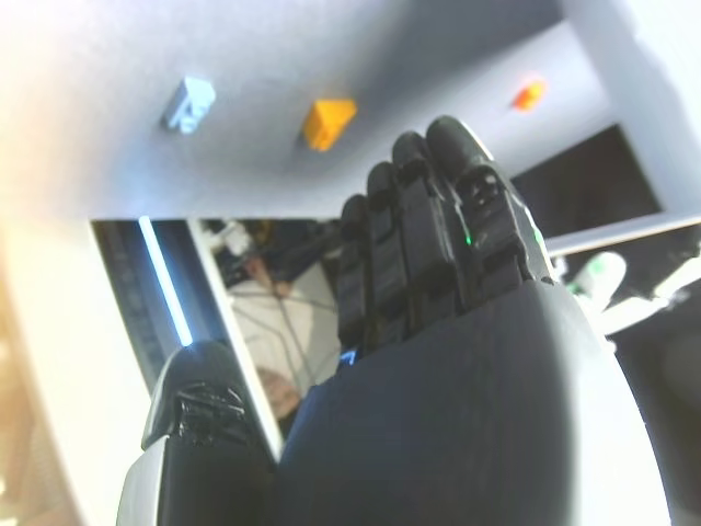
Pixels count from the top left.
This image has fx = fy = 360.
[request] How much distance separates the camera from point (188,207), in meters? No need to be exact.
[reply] 0.34 meters.
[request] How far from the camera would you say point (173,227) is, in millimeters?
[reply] 582 millimeters.
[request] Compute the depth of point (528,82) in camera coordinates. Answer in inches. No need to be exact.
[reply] 14 inches.
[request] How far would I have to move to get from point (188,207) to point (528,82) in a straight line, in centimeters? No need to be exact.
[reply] 35 centimeters.
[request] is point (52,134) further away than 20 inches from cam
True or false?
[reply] False.
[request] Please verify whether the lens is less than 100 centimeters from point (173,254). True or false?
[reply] True.
